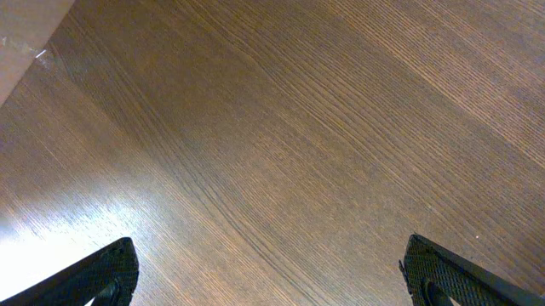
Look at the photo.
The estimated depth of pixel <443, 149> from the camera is 289 mm.
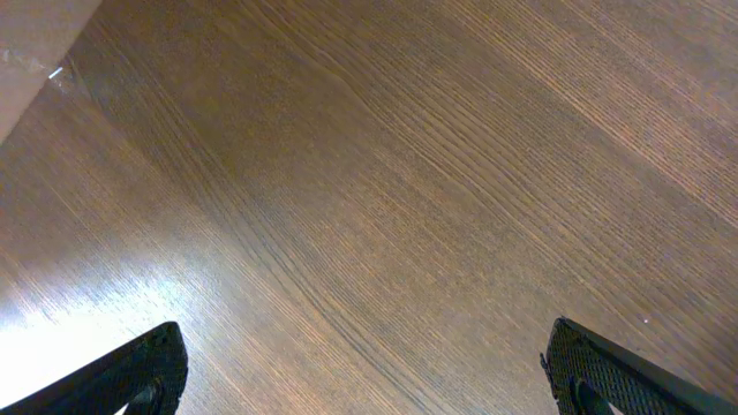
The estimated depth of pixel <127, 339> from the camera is 367 mm.
